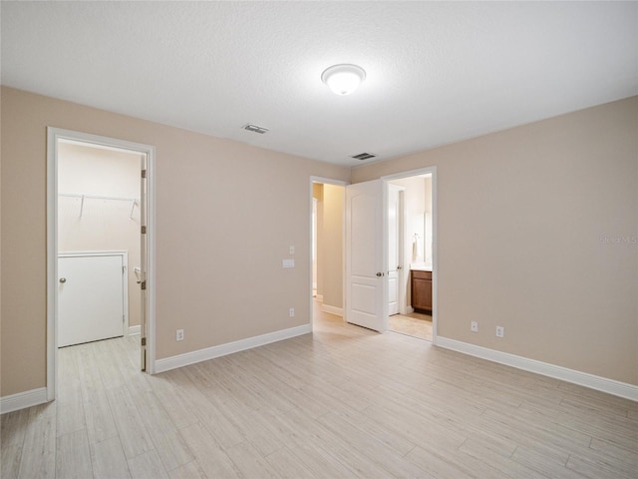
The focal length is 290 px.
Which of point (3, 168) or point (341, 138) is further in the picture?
point (341, 138)

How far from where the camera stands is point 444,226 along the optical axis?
3.84 meters

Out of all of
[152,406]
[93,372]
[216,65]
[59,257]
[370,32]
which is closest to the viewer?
[370,32]

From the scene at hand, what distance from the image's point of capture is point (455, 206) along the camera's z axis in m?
3.74

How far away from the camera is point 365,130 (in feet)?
10.9

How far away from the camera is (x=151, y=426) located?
7.24 feet

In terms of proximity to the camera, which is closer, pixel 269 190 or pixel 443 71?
pixel 443 71

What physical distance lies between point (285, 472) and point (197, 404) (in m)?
1.12

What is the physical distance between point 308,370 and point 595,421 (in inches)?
95.4

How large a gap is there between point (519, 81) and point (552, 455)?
2684 millimetres

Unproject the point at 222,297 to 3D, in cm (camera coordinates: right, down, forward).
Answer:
(-119, 72, 359)

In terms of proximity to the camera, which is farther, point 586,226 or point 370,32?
point 586,226

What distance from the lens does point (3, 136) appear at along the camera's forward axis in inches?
91.8

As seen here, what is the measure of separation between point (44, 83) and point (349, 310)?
453 cm

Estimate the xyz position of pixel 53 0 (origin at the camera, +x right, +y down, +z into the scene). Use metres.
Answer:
(-1.40, -1.26, 1.53)

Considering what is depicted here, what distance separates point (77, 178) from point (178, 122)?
77.7 inches

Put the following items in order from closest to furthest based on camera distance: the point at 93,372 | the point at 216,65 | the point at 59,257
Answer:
the point at 216,65 → the point at 93,372 → the point at 59,257

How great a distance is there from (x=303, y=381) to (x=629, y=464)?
2.36m

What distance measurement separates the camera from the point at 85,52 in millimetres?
1946

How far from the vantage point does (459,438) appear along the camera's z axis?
2059 mm

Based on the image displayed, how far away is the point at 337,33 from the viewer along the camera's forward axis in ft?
5.77

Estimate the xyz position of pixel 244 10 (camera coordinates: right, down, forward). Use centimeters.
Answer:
(-41, -126, 160)

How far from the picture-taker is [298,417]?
2316 millimetres
